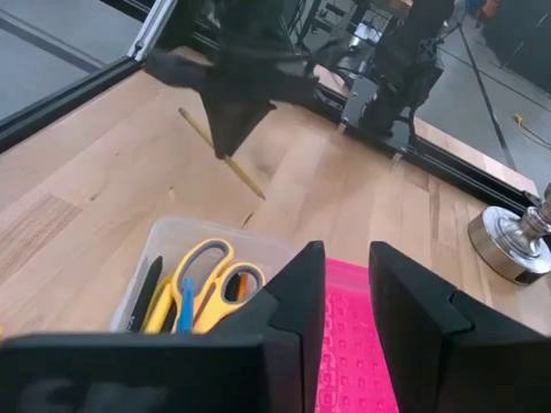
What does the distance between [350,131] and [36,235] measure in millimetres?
467

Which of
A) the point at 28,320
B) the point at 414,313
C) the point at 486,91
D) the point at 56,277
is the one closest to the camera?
the point at 414,313

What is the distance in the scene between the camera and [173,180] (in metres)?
0.417

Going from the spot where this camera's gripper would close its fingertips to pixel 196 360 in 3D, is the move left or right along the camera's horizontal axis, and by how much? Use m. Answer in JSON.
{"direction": "left", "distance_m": 0.028}

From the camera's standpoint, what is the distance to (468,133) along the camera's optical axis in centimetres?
303.4

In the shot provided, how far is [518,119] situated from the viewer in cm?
378.3

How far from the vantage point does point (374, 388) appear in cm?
32.9

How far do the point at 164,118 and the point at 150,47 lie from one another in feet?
0.486

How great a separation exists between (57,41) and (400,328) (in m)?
2.140

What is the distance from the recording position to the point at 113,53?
1.884m

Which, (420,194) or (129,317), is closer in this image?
(129,317)

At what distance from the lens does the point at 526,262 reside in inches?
19.56

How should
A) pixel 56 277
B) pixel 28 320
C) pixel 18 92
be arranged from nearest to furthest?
pixel 28 320 → pixel 56 277 → pixel 18 92

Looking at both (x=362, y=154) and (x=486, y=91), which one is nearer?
(x=362, y=154)

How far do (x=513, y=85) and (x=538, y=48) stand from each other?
0.492 metres

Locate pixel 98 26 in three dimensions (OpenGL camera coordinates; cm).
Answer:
(-90.3, 92.4, -199.1)

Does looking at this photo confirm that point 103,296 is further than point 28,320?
Yes

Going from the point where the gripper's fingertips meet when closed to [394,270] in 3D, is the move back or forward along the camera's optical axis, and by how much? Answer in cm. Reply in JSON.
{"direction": "back", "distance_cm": 2.3}

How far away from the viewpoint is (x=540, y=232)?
1.637ft

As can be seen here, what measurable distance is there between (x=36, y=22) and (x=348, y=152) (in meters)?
1.901

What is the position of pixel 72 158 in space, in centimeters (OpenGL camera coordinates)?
(-20.1, 4.8, -39.2)

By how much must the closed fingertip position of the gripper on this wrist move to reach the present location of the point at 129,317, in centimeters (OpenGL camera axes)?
(-13.3, -6.7, -19.0)

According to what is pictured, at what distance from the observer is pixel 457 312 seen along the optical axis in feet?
0.209

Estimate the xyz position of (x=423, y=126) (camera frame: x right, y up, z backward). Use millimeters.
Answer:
(299, 162, -726)

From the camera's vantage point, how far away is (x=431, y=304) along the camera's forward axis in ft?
0.222

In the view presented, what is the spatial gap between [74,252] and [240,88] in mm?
208

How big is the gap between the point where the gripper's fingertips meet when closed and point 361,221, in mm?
384
